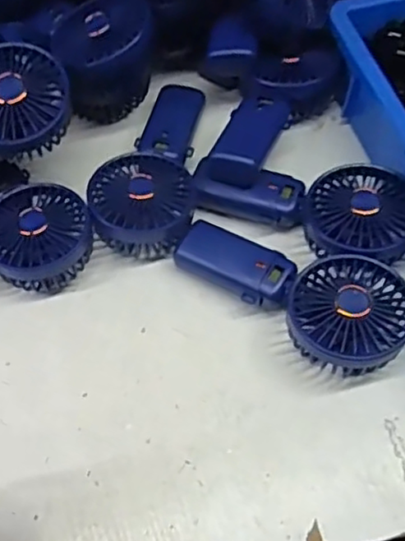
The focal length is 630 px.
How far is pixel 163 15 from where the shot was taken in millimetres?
565

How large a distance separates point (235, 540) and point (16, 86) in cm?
36.3

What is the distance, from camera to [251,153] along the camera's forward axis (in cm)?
52.2

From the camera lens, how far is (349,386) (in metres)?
0.475

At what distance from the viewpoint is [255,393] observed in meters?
0.465

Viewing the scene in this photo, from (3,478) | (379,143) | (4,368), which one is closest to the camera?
(3,478)

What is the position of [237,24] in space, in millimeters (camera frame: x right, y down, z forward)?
(29, -215, 581)

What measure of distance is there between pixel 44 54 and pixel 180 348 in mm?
250

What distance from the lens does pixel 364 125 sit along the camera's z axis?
591mm

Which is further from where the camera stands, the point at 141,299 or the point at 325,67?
the point at 325,67

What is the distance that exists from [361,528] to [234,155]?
0.295 meters

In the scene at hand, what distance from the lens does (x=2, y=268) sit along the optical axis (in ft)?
1.565

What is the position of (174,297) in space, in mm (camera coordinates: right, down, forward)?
(-23, 22, 506)

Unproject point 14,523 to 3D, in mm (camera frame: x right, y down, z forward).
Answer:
(-128, 173, 403)

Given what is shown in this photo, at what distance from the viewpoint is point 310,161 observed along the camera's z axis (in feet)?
1.961

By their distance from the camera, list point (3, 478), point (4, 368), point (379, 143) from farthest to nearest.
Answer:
point (379, 143) > point (4, 368) > point (3, 478)

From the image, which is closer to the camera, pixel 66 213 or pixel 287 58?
pixel 66 213

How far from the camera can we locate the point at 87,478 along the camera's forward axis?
1.392 feet

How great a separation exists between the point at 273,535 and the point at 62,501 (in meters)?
0.146

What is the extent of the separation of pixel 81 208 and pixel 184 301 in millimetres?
114

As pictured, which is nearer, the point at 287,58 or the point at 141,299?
the point at 141,299

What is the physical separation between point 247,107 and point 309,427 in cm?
27.6

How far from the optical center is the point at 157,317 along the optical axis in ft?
1.632
